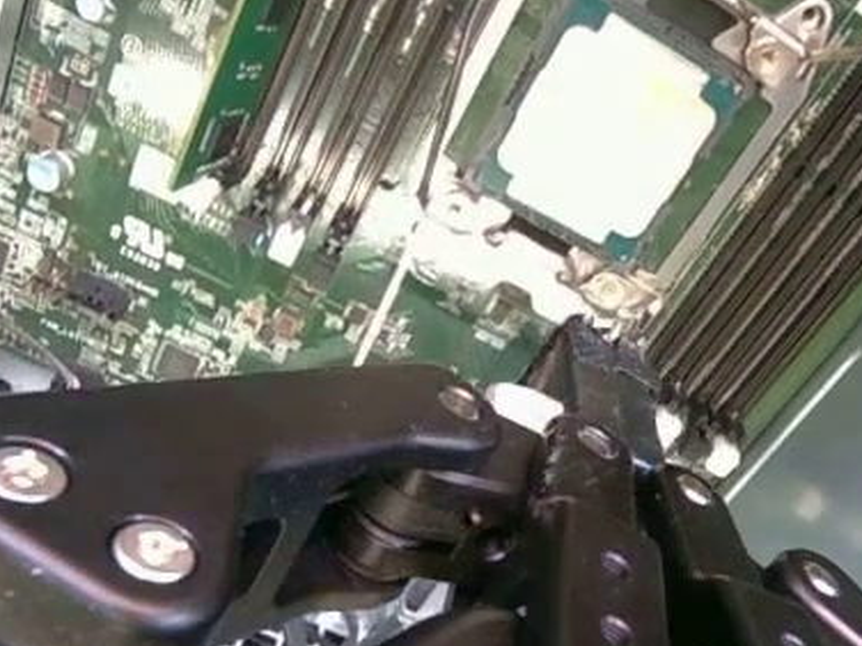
[request] Could you tell me whether the cpu would fit into a gap 4 inches wide? (Y/N)
[reply] Y
